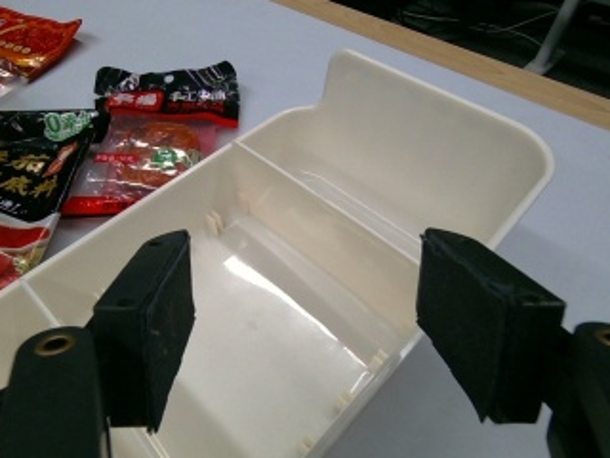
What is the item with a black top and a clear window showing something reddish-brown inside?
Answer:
It's a sealed plastic packet that looks like packaged food.
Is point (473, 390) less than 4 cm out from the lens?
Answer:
no
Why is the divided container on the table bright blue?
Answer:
The divided container isn't blue; it's an off-white or cream colour.
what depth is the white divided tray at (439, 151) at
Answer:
21.6 cm
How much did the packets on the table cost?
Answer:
I can't tell what the packets cost from this photo.
